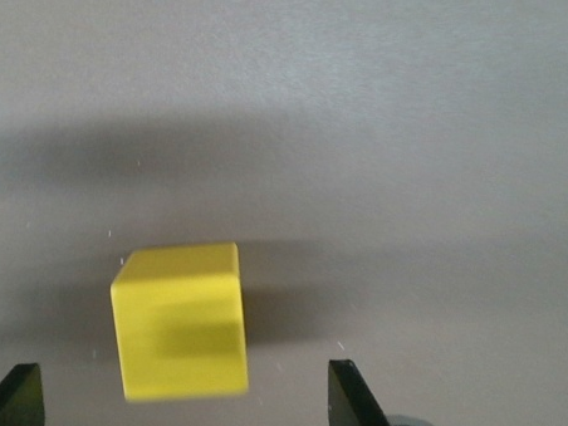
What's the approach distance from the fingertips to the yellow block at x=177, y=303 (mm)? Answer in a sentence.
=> Counting only the direction the gripper points, the yellow block at x=177, y=303 is ahead of the jaw tips by 7 millimeters.
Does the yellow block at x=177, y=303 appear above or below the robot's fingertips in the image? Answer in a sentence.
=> The yellow block at x=177, y=303 appears above the robot's fingertips in the image.
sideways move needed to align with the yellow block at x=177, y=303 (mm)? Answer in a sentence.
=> Compared with the fingertips, the yellow block at x=177, y=303 sits off to the side by 3 millimeters left.
